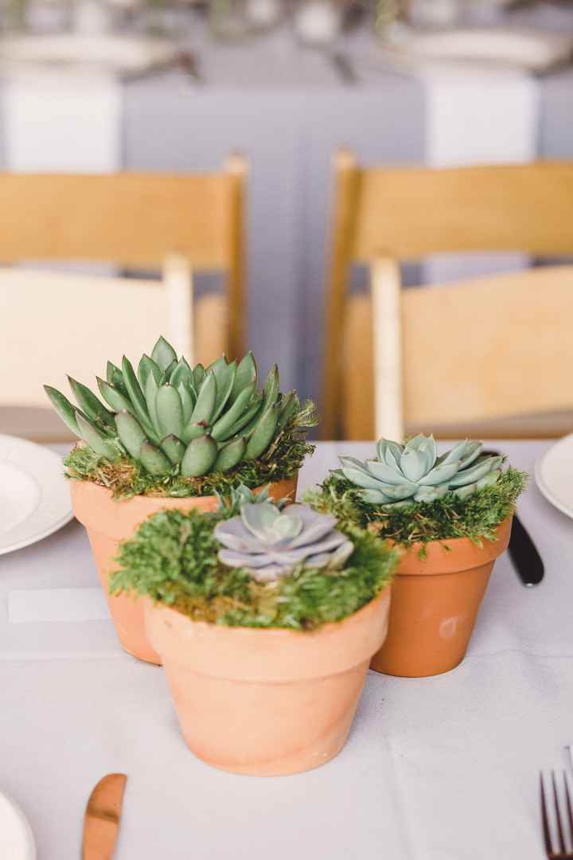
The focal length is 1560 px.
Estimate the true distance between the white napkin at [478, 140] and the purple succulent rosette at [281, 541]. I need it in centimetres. Roughly 159.1 cm
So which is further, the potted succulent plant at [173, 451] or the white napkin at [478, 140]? The white napkin
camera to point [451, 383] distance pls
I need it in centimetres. Roughly 137.4 cm
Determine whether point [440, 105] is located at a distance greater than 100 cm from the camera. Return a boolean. True
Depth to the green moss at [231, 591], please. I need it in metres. Roughly 0.707 m
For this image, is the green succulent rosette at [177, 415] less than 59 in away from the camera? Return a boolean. True
